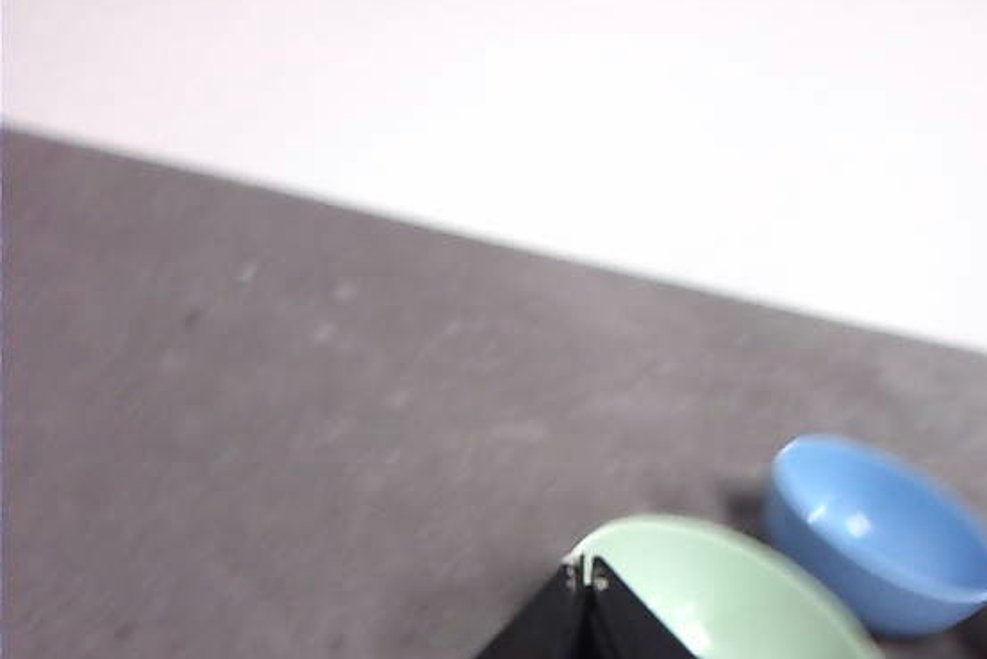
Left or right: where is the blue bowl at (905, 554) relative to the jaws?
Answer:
Should be right.
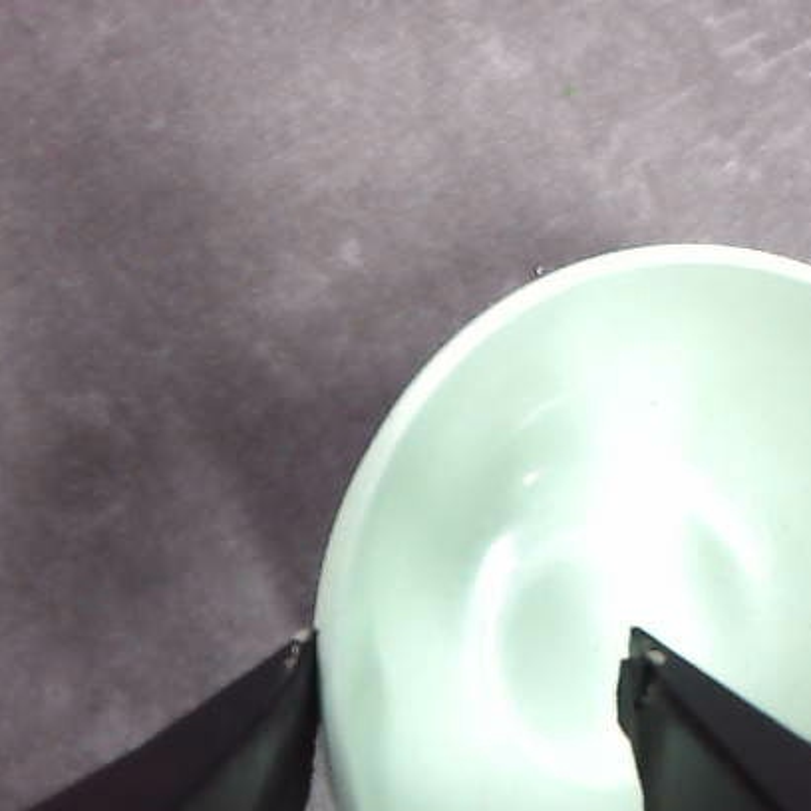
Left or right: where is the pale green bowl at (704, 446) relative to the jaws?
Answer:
Should be right.
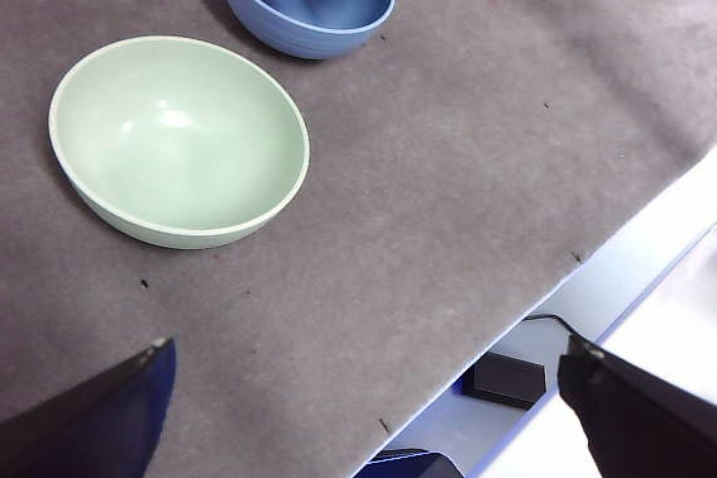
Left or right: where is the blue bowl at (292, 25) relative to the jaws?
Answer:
Should be left.
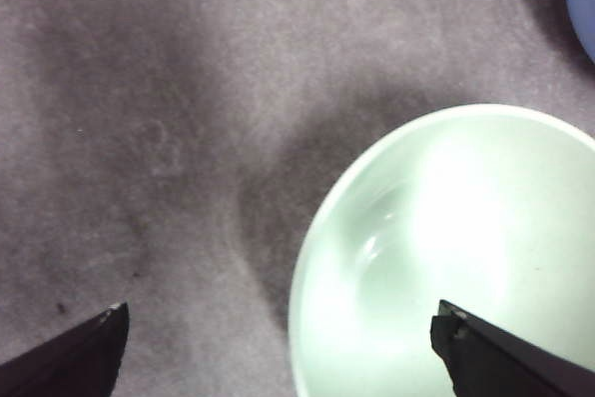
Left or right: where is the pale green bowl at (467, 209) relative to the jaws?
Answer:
Should be right.
